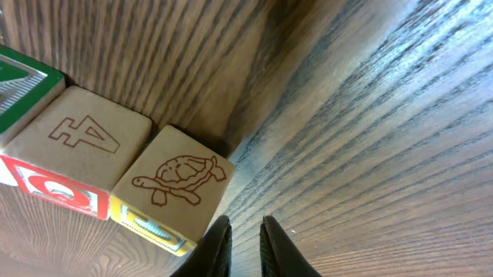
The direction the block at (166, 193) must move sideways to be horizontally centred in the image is right.
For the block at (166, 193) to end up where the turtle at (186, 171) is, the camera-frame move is 0.5 cm right, 0.6 cm up and 0.6 cm forward.
